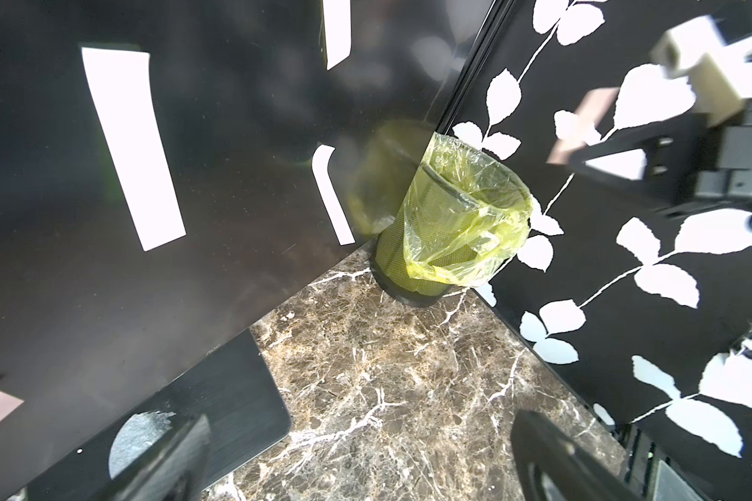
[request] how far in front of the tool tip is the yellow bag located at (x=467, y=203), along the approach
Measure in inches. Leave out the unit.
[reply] 15.0
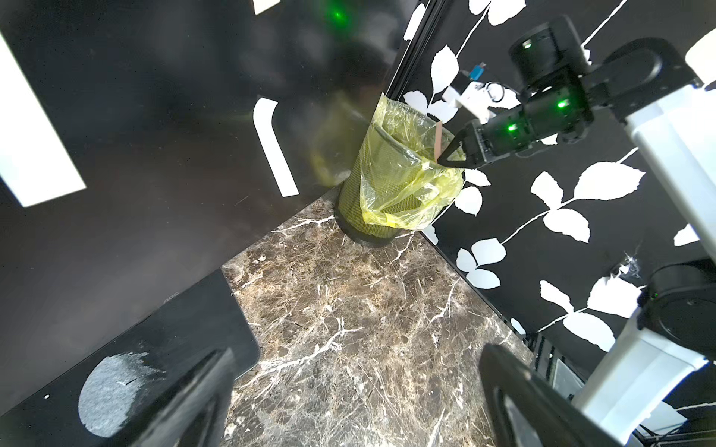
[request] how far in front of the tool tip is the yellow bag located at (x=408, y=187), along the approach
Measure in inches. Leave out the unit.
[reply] 15.0
